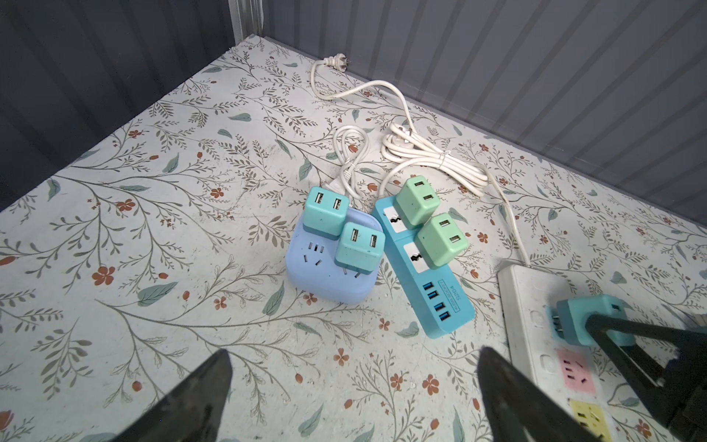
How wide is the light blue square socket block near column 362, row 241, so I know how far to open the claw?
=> About 4.0 centimetres.
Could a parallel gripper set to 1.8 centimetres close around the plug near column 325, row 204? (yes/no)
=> No.
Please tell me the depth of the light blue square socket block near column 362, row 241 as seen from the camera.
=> About 22.5 centimetres.
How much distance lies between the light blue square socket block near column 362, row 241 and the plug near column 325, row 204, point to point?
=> About 4.8 centimetres.
